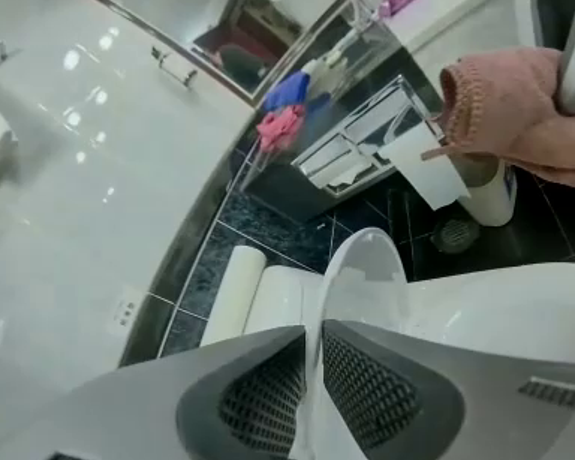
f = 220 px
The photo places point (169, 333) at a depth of 43 centimetres.
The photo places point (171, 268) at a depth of 47 centimetres.
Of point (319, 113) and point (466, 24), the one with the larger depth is point (319, 113).
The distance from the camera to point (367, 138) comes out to 41 centimetres.
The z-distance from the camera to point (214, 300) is 51 centimetres.
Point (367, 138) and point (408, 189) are 90 centimetres apart.
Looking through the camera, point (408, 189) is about 114 centimetres away.
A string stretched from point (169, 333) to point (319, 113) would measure 54 centimetres.
